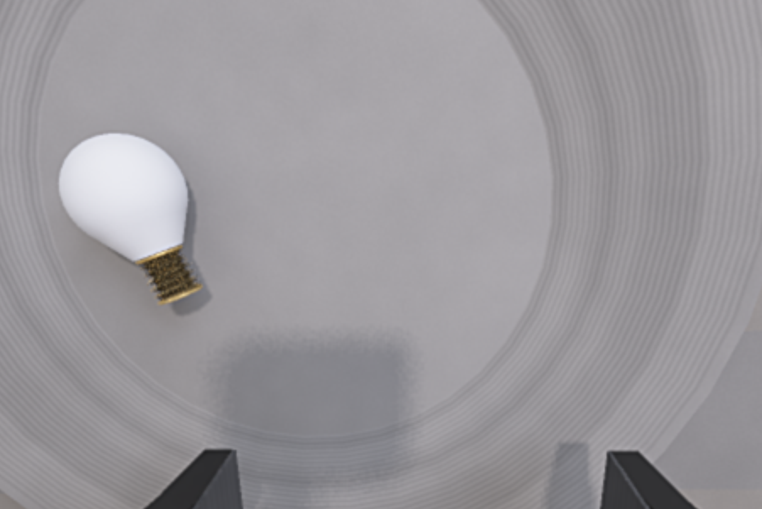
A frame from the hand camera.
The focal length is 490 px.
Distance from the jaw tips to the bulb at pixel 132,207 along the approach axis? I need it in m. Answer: approximately 0.011 m
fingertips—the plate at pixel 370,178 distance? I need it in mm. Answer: approximately 78 mm
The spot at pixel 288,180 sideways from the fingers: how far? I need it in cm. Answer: 3.5 cm to the left
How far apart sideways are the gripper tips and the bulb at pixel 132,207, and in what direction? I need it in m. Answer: 0.064 m to the left
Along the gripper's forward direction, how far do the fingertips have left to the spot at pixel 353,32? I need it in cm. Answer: approximately 3.4 cm
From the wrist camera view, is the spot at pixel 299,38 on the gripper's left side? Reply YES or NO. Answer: YES
